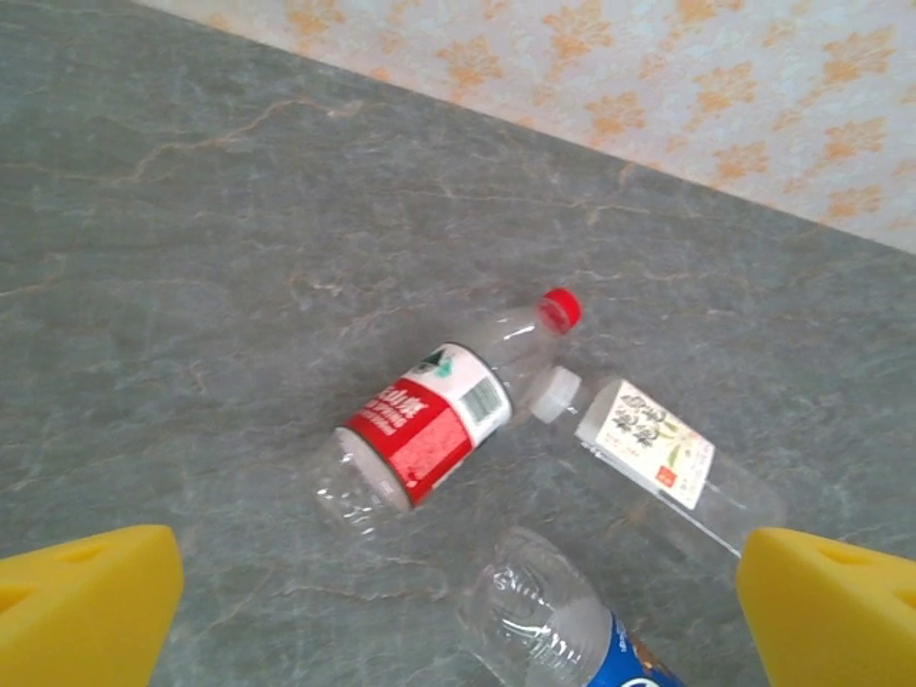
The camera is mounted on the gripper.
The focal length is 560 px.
<question>Does the width of the white cap seen at x=558, y=385 fall short of 0.4 in?</question>
<answer>no</answer>
<question>Must the small bottle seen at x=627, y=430 go left or right to be in the horizontal centre of the picture?</question>
<answer>left</answer>
